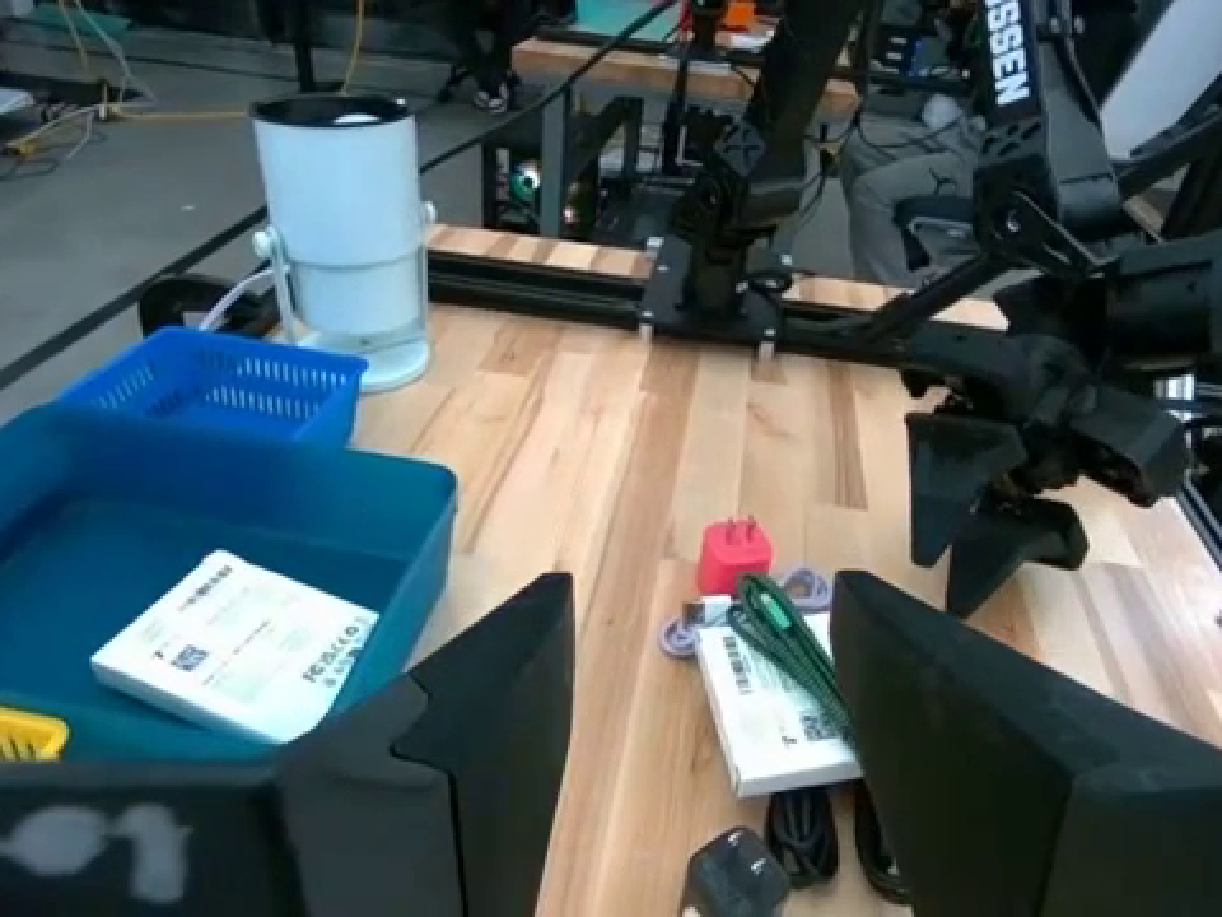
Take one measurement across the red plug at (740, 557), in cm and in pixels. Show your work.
Physical span ≈ 3.8 cm
Endpoints: (701, 557), (770, 557)
Span in pixels = 770 - 701 = 69 px
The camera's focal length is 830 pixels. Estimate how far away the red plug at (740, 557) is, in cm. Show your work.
Distance = focal length · physical span / span in pixels = 830 · 3.8 / 69 = 45.7 cm
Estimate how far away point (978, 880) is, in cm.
7.2
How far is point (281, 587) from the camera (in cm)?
40.8
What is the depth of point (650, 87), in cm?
178.3
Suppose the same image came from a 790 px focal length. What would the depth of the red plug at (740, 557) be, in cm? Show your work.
Distance = focal length · physical span / span in pixels = 790 · 3.8 / 69 = 43.5 cm
